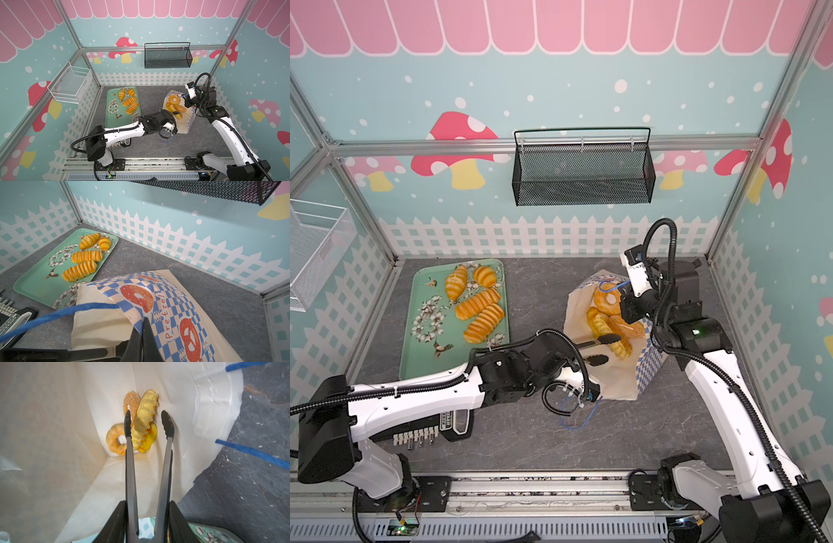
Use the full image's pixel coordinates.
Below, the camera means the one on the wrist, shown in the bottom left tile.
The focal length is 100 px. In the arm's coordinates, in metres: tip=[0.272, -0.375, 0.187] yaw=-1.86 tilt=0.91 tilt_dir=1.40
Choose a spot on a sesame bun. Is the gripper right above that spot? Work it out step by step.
Sesame bun: pixel (131, 399)
Spot straight below the gripper: (221, 445)
Error right in the image: about -0.199 m
Error up in the image: about 0.058 m
Image right, in the arm's axes = (cos(yaw), sin(yaw)) = (cos(-1.86), sin(-1.86)) = (-0.285, -0.958)
Image up, in the arm's axes = (-sin(yaw), cos(yaw)) = (0.958, -0.285)
Move = error right * image right + error up * image up = -0.199 * (-0.285, -0.958) + 0.058 * (0.958, -0.285) = (0.112, 0.174) m
Goal = tip + move = (0.272, -0.375) + (0.112, 0.174) = (0.384, -0.201) m
Distance to move = sqrt(0.112^2 + 0.174^2) = 0.207 m
Lined up (within 0.02 m)? 0.207 >= 0.02, so no
